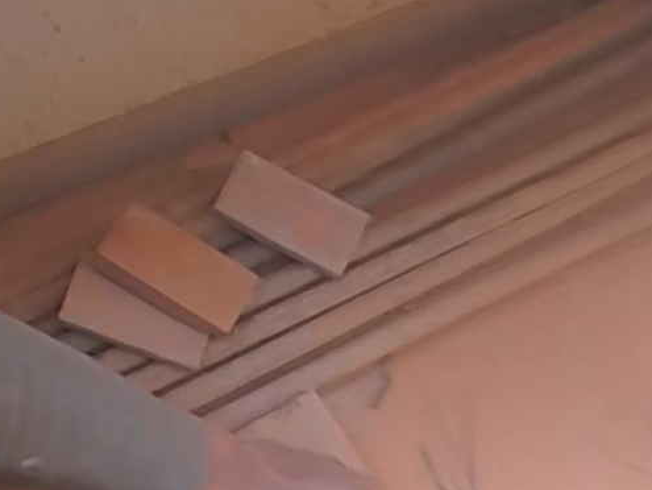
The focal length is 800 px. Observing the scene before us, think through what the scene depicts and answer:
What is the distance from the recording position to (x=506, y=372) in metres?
0.718

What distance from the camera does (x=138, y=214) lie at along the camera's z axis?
0.623 metres

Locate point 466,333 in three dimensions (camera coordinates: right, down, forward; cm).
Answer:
(11.5, 7.7, 71.3)

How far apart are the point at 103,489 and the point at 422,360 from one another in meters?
0.344

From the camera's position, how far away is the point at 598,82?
81.9cm

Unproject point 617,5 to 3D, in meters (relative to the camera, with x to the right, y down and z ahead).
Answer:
(0.274, -0.231, 0.857)

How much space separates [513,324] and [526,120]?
0.191m

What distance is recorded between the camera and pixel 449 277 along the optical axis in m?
0.715

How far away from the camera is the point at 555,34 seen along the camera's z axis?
811mm

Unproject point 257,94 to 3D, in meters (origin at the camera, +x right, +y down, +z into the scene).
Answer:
(-0.064, -0.134, 0.721)

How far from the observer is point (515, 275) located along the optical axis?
738 millimetres

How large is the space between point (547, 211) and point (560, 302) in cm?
8.1

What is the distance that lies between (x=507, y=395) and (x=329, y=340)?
16.2 cm

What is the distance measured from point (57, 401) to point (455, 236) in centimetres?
43.1

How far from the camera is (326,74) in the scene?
74.3 cm

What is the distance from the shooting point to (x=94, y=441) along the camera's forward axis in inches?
15.27

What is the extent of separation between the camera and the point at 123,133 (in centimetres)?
69.0
